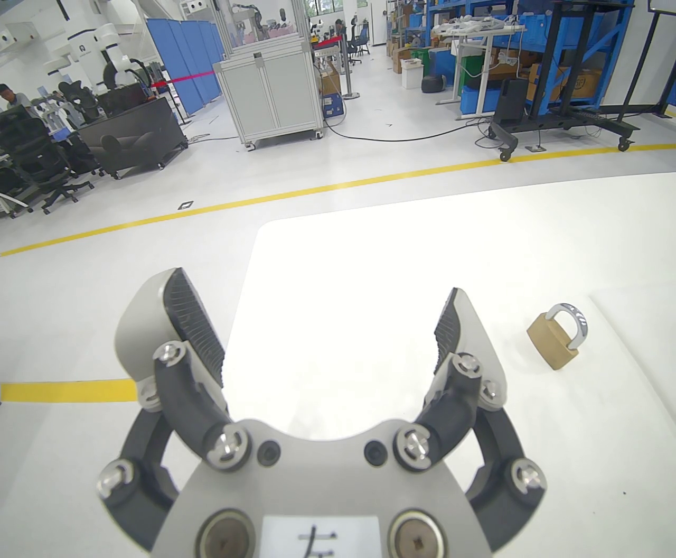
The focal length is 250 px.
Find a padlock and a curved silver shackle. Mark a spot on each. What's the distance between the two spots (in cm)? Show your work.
Padlock: at (547, 336), depth: about 22.6 cm
Curved silver shackle: at (564, 307), depth: about 20.6 cm
Gap in the image plane: about 2.9 cm
Depth gap = 22.6 - 20.6 = 2.0 cm
Straight-line distance = sqrt(gap in the image plane^2 + depth gap^2) = sqrt(2.9^2 + 2.0^2) = 3.5 cm
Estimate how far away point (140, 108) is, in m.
2.67
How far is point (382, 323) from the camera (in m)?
0.29
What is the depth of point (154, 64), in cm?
430.0
